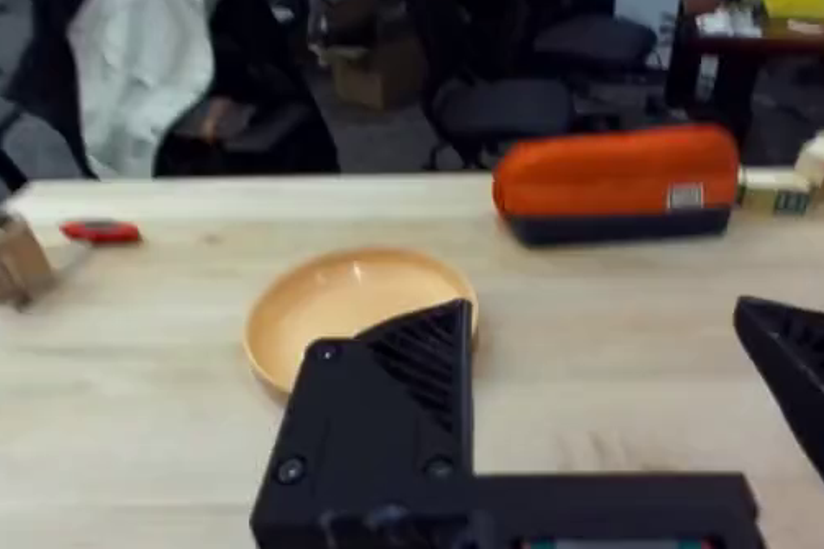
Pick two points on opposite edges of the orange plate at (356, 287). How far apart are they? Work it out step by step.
Real span ≈ 17.9 cm
Edge pixels: (244, 344), (460, 274)
Apparent span = √((460 − 244)² + (344 − 274)²) = 227 px
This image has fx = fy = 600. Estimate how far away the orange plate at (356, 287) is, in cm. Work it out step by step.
Depth = focal length × real span ÷ apparent span = 600 × 17.9 ÷ 227 = 47.3 cm
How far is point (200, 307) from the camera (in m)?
0.51
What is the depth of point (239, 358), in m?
0.46
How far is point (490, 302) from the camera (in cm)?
50.7
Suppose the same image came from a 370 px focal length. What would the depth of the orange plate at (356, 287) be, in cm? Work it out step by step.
Depth = focal length × real span ÷ apparent span = 370 × 17.9 ÷ 227 = 29.2 cm
